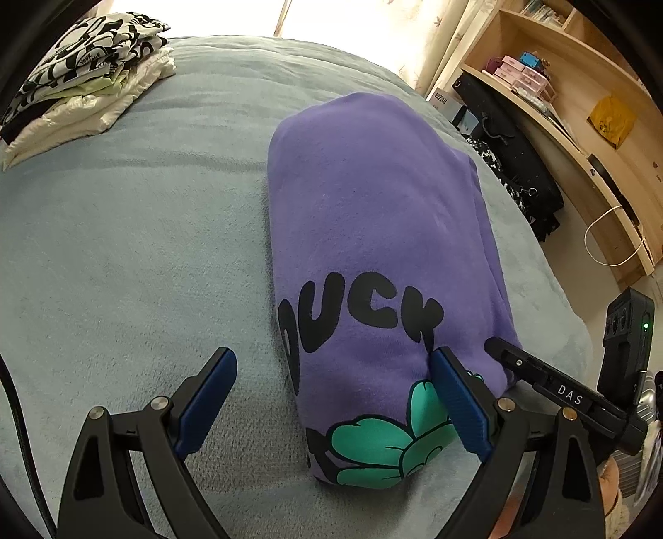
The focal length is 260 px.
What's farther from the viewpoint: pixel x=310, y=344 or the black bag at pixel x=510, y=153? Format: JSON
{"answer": "black bag at pixel x=510, y=153"}
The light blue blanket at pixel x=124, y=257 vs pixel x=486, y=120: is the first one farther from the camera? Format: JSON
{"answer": false}
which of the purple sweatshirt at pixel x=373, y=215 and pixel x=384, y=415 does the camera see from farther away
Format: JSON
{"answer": "purple sweatshirt at pixel x=373, y=215"}
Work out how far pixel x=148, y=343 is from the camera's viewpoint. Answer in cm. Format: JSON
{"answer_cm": 11.2}
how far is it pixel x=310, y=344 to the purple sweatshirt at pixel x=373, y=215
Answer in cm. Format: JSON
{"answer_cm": 6.9}
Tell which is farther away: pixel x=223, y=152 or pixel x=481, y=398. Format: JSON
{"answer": "pixel x=223, y=152"}
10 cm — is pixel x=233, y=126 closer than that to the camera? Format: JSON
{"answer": false}
